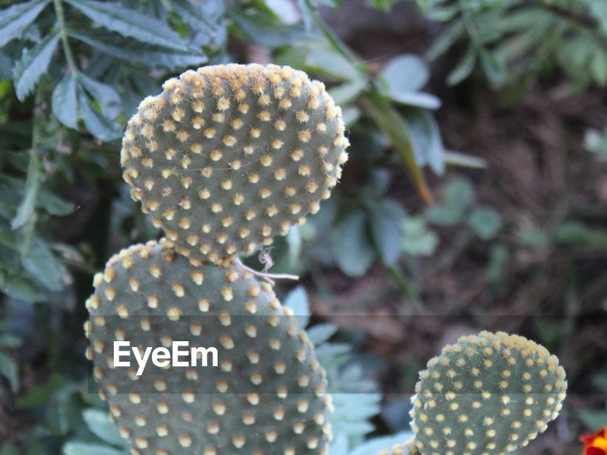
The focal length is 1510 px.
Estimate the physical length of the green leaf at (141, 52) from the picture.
Approx. 4.7 cm
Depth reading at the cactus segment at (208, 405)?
Approx. 45.9 cm
